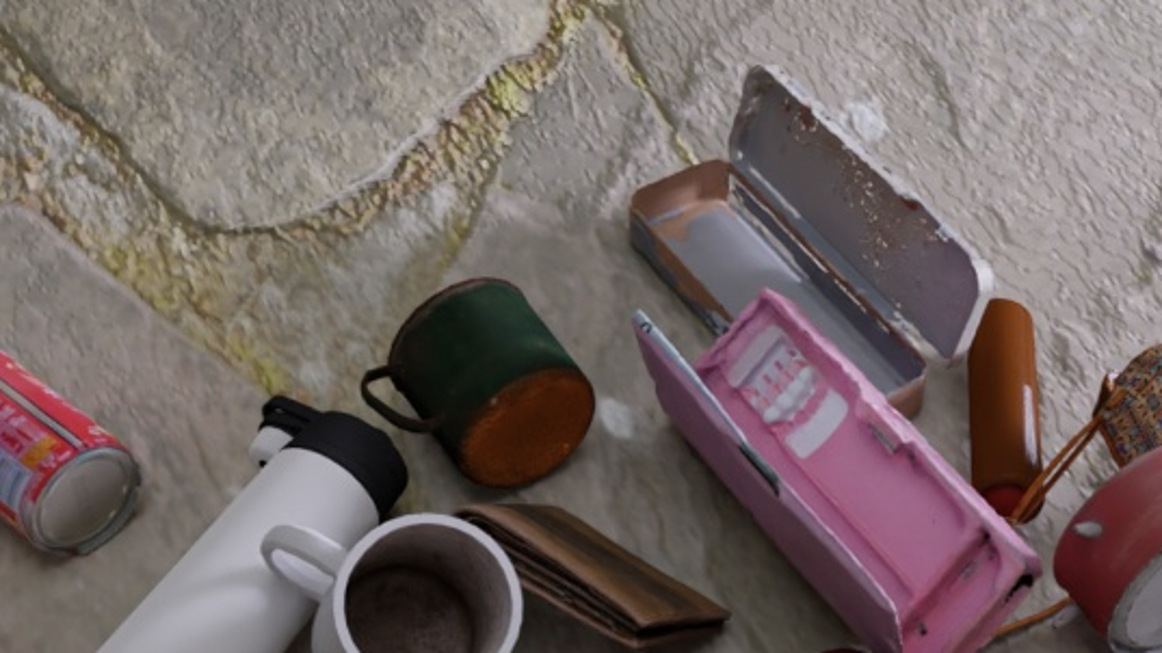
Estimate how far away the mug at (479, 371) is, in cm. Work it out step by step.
Edge pixels: (401, 323), (574, 454)
Real span ≈ 11.3 cm
Span in pixels = √((574 - 401)² + (454 - 323)²) = 217 px
Focal length ≈ 1990 px
Distance = focal length · real span / span in pixels = 1990 · 11.3 / 217 = 103.6 cm
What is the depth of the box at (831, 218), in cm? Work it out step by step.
Edge pixels: (652, 181), (917, 413)
Real span ≈ 19.8 cm
Span in pixels = √((917 - 652)² + (413 - 181)²) = 352 px
Distance = focal length · real span / span in pixels = 1990 · 19.8 / 352 = 111.9 cm
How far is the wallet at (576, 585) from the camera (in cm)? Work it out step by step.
Edge pixels: (474, 503), (693, 637)
Real span ≈ 12.6 cm
Span in pixels = √((693 - 474)² + (637 - 503)²) = 257 px
Distance = focal length · real span / span in pixels = 1990 · 12.6 / 257 = 97.6 cm
